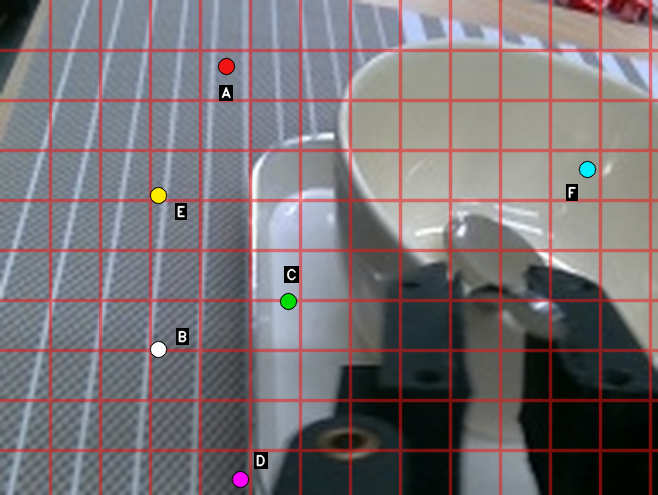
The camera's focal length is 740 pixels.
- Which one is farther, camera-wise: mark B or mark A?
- Mark A
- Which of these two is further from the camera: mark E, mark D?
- Mark E
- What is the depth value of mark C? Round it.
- About 22 cm
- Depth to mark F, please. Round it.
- About 23 cm
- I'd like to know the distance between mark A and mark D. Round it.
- About 18 cm
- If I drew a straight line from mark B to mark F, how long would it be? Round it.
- About 14 cm
